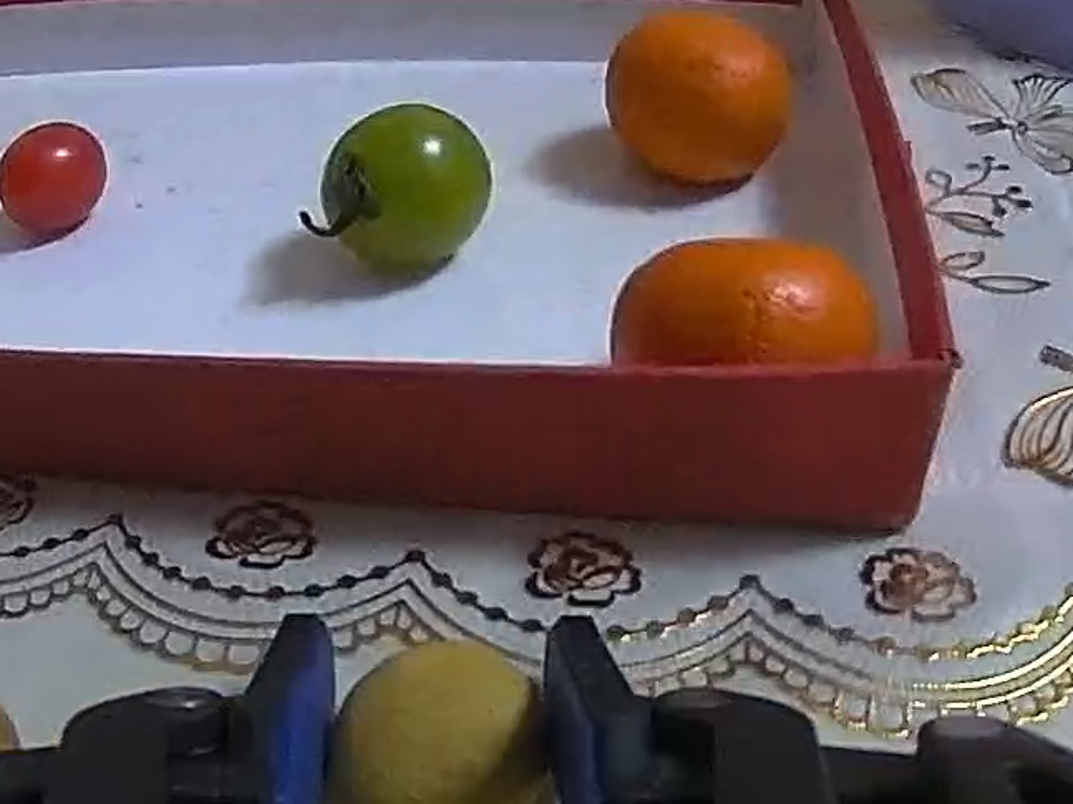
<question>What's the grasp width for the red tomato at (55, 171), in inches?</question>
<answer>1.1 in</answer>
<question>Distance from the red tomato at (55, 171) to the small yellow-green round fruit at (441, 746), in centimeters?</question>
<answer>20.1 cm</answer>
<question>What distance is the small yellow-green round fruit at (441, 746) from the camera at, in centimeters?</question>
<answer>12.5 cm</answer>
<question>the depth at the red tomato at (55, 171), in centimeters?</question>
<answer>28.4 cm</answer>
